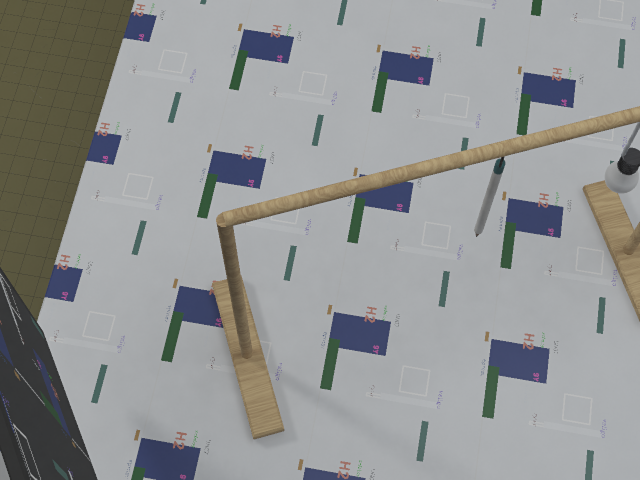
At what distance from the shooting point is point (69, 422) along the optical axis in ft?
2.90

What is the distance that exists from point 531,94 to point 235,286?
46.5 centimetres

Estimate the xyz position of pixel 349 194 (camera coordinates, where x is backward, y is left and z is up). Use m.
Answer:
(-0.780, -0.021, 0.032)

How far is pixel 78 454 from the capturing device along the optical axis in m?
0.85

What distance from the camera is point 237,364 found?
103.7cm

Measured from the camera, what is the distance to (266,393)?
1.02m

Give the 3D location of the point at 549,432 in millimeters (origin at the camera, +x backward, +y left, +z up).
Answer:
(-1024, -215, -180)

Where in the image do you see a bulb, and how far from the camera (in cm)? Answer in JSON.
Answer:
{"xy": [623, 172], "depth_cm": 87.9}

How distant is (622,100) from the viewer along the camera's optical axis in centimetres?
117.4

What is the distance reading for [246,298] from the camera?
1065 mm

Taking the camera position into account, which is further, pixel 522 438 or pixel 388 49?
pixel 388 49

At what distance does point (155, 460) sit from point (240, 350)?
0.13 meters

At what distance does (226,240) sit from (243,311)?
150 mm

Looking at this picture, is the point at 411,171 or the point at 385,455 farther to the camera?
the point at 385,455

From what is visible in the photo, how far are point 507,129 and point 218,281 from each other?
1.139ft

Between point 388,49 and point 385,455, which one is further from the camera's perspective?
point 388,49

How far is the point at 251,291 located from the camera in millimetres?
1080

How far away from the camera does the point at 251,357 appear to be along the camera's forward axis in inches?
40.93
